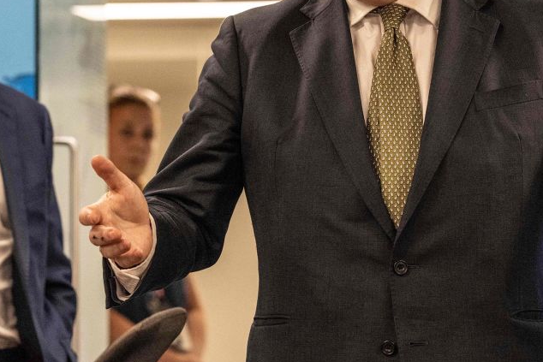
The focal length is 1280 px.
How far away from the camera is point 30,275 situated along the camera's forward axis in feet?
9.73

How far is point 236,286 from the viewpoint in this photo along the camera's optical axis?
4936 millimetres

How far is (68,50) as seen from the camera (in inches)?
179

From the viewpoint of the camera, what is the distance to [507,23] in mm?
2052

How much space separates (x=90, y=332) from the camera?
4774mm

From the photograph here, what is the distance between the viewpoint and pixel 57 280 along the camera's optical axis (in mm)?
3177

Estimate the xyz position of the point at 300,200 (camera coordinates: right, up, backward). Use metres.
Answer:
(0.04, -0.03, -1.94)

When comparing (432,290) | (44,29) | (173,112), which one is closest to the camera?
(432,290)

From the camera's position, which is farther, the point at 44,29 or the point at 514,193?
the point at 44,29

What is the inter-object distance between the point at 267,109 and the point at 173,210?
0.71 feet

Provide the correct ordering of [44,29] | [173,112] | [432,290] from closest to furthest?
[432,290] → [44,29] → [173,112]

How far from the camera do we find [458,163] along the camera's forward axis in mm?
1914

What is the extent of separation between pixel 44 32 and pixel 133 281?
249 cm

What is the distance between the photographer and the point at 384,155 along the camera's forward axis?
6.46 ft

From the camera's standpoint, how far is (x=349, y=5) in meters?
2.13

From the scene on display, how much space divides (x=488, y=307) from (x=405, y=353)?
0.47ft

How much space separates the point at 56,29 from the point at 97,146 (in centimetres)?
63

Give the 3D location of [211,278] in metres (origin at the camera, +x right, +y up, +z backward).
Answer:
(-0.23, -0.37, -4.93)

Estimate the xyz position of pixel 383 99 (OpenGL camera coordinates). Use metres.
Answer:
(0.17, 0.13, -2.00)

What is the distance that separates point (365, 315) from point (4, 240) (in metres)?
1.35

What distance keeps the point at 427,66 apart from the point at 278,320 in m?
0.47

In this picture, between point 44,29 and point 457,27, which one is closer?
point 457,27
